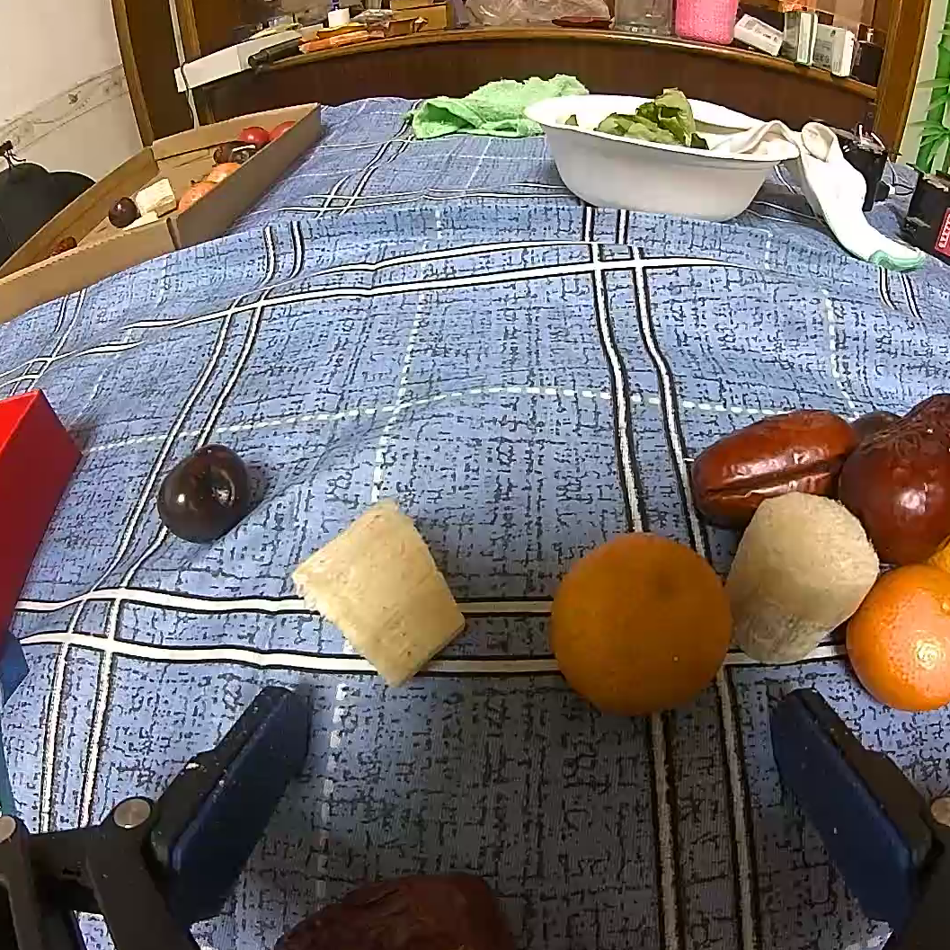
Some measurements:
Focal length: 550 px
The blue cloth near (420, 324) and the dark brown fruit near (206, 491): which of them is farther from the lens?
The blue cloth is the farther one.
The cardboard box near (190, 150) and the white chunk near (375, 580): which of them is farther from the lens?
The cardboard box is the farther one.
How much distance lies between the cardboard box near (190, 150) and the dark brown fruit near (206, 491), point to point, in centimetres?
Estimated: 54.2 cm.
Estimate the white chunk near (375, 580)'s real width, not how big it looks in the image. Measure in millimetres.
Looks like 30 mm.
